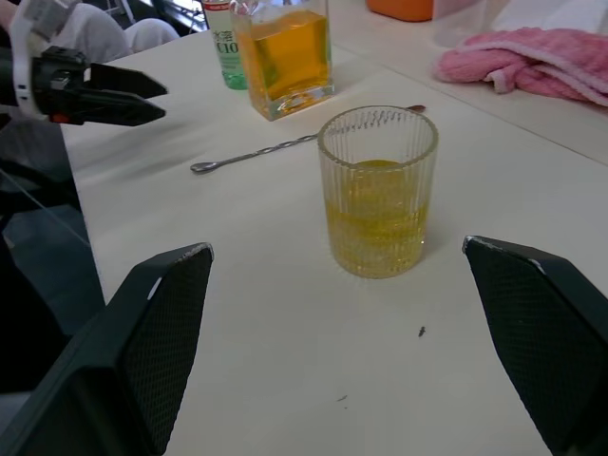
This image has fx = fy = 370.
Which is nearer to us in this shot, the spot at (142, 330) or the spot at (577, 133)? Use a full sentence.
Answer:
Between the spot at (577, 133) and the spot at (142, 330), the nearer to the camera turns out to be the spot at (142, 330).
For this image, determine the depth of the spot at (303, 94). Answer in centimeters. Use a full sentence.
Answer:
The distance from the camera to the spot at (303, 94) is 42.2 centimeters.
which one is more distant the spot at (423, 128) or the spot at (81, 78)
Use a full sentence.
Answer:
Of the spot at (423, 128) and the spot at (81, 78), the one sitting further away is the spot at (81, 78).
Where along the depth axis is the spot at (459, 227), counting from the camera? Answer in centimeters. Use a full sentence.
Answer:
The distance between the lens and the spot at (459, 227) is 27.9 centimeters.
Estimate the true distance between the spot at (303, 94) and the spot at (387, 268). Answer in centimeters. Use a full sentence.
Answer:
The direct distance between the spot at (303, 94) and the spot at (387, 268) works out to 25.3 centimeters.
